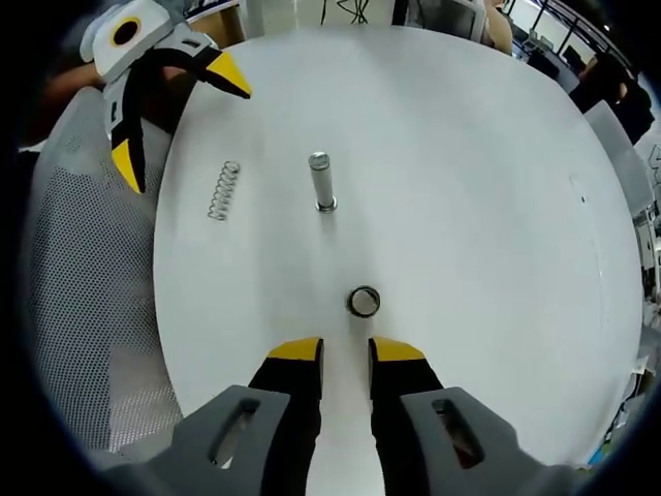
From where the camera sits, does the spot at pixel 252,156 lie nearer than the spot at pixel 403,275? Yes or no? No
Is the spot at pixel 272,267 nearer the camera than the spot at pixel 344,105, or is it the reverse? spot at pixel 272,267
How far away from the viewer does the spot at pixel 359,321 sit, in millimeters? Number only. 144
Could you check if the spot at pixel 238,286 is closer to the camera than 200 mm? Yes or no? Yes
